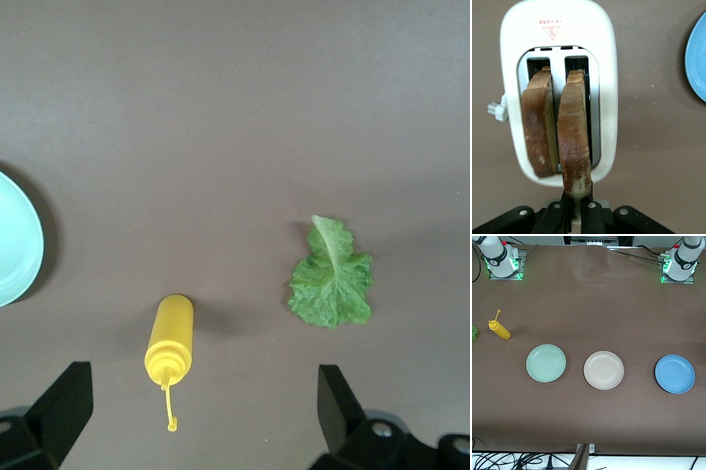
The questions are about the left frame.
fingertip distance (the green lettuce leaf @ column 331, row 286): 36 cm
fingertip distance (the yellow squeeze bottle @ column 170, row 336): 25 cm
